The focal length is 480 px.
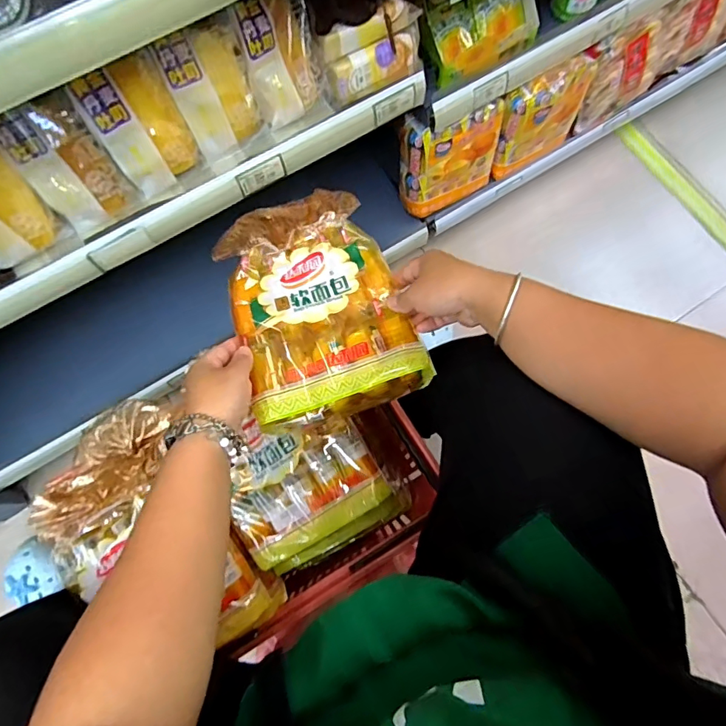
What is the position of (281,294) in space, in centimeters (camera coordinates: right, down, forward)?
(-8.7, -7.3, 51.0)

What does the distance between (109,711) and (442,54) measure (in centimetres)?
83.5

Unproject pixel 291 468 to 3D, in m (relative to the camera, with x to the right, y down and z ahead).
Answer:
(-0.086, 0.127, 0.568)

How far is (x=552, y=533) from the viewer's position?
371 mm

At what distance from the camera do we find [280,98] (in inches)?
21.81

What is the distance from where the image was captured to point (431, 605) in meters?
0.364

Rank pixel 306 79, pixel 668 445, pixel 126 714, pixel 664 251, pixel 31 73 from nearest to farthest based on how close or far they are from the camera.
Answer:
pixel 126 714 → pixel 668 445 → pixel 31 73 → pixel 306 79 → pixel 664 251

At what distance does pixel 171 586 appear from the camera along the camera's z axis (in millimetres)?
314

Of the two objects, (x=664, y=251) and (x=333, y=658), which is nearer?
(x=333, y=658)

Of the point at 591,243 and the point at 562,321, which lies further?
the point at 591,243

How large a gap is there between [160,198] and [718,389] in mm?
585

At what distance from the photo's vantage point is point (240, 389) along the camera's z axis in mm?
430

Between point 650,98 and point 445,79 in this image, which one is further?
point 650,98

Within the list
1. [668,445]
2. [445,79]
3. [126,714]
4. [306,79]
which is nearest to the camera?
[126,714]

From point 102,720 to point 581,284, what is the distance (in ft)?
4.397

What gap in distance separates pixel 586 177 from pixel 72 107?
1.074 metres

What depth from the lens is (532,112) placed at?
79.4cm

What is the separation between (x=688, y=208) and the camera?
1061 mm

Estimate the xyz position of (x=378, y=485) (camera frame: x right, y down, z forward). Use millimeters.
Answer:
(18, 147, 569)

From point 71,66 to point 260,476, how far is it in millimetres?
454

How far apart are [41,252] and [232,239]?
8.94 inches

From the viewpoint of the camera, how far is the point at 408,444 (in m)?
0.658

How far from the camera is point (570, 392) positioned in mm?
374
